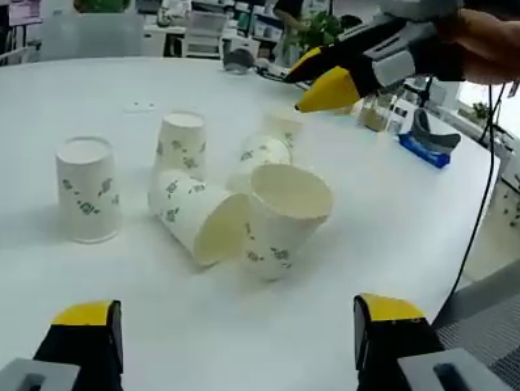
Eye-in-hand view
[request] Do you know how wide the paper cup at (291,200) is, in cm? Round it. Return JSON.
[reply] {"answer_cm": 5}
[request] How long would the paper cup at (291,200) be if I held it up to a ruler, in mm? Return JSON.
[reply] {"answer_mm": 100}
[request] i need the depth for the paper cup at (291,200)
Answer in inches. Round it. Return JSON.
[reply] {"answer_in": 10}
